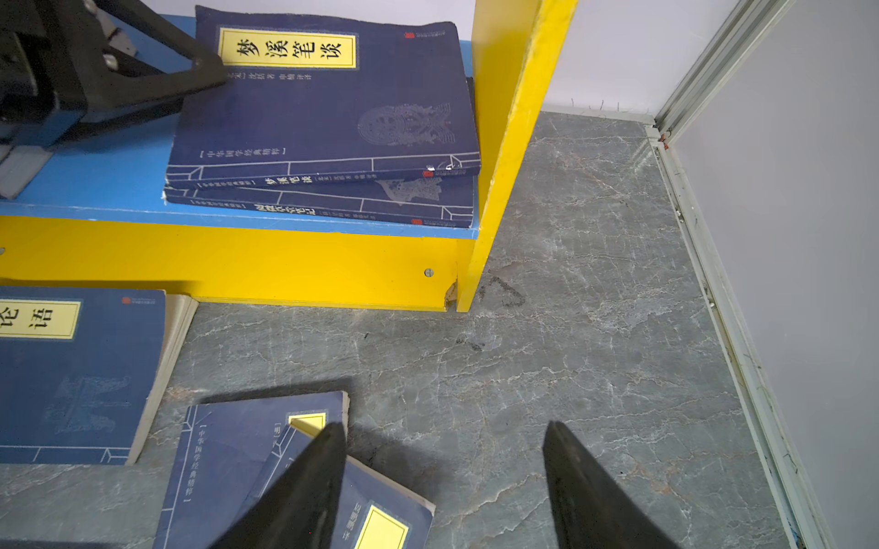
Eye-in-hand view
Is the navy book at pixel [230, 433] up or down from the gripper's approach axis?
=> down
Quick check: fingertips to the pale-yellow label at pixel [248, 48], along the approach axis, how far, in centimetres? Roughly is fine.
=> 19 centimetres
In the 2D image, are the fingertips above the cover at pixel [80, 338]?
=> nope
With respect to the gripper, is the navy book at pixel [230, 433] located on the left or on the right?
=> left
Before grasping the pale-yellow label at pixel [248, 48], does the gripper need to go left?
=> yep
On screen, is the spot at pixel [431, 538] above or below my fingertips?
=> below
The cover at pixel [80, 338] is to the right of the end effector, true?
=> nope
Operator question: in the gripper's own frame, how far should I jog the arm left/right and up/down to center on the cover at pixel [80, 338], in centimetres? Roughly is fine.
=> left: 31 centimetres, then down: 8 centimetres
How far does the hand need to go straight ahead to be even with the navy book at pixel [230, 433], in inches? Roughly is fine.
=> 4 inches
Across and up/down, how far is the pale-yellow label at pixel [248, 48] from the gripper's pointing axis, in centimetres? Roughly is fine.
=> left: 14 centimetres, then up: 12 centimetres
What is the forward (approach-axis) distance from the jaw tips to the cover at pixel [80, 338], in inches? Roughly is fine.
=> 6 inches
